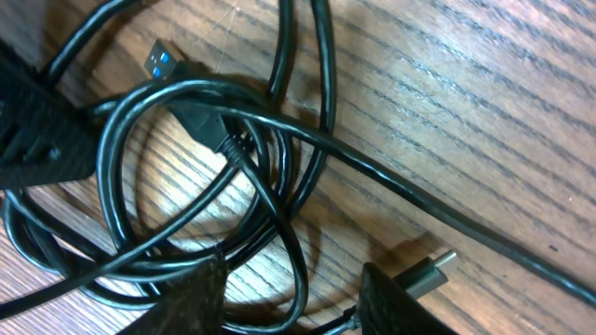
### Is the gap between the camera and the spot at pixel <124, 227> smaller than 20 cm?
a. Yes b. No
a. Yes

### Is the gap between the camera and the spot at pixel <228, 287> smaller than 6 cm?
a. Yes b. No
b. No

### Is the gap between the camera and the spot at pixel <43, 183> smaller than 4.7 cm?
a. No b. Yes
a. No

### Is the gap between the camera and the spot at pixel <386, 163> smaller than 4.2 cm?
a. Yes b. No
b. No

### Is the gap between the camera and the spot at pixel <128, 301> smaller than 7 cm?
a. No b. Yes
a. No

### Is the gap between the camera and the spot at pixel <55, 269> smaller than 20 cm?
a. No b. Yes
b. Yes

